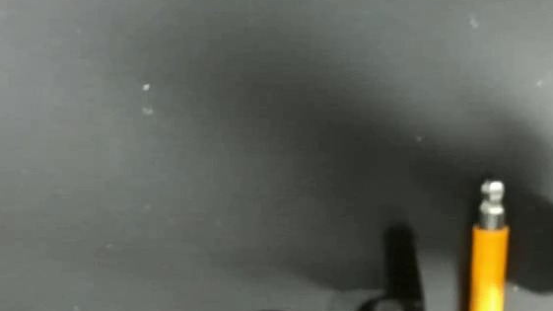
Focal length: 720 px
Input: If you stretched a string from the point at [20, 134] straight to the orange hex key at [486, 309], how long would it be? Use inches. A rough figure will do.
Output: Around 4 inches
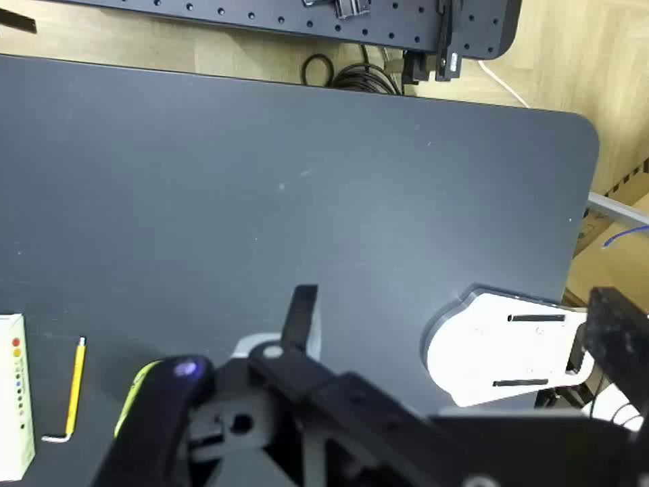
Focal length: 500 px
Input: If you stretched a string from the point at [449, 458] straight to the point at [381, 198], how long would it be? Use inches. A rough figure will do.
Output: Around 23 inches
